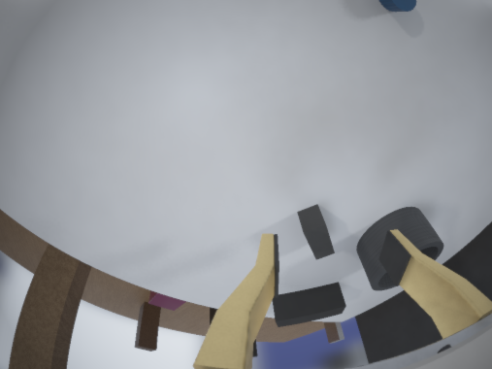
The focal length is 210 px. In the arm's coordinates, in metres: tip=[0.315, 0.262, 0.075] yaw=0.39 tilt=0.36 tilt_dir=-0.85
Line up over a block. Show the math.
Block: pixel (315, 231)
Spot straight below the gripper: (311, 191)
Offset right in the picture ≈ 0.000 m
Offset up in the picture ≈ -0.021 m
Picture right, in the arm's axes = (cos(yaw), sin(yaw)) = (cos(0.39), sin(0.39)) = (0.925, 0.380)
Picture up, in the arm's axes = (-sin(yaw), cos(yaw)) = (-0.380, 0.925)
Move = offset right × picture right + offset up × picture up = 0.000 × (0.925, 0.380) + (-0.021) × (-0.380, 0.925) = (0.008, -0.019) m
Goal = tip + move = (0.315, 0.262) + (0.008, -0.019) = (0.323, 0.243) m
Distance to move = √(0.008² + (-0.019)²) = 0.021 m
Already lined up (within 0.02 m)? 0.021 ≥ 0.02, so no
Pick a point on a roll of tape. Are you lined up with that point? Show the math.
Roll of tape: pixel (410, 228)
Spot straight below the gripper: (311, 191)
Offset right in the picture ≈ 0.099 m
Offset up in the picture ≈ -0.032 m
Picture right, in the arm's axes = (cos(yaw), sin(yaw)) = (cos(0.39), sin(0.39)) = (0.925, 0.380)
Picture up, in the arm's axes = (-sin(yaw), cos(yaw)) = (-0.380, 0.925)
Move = offset right × picture right + offset up × picture up = 0.099 × (0.925, 0.380) + (-0.032) × (-0.380, 0.925) = (0.104, 0.008) m
Goal = tip + move = (0.315, 0.262) + (0.104, 0.008) = (0.419, 0.270) m
Distance to move = √(0.104² + 0.008²) = 0.104 m
Lined up (within 0.02 m)? 0.104 ≥ 0.02, so no
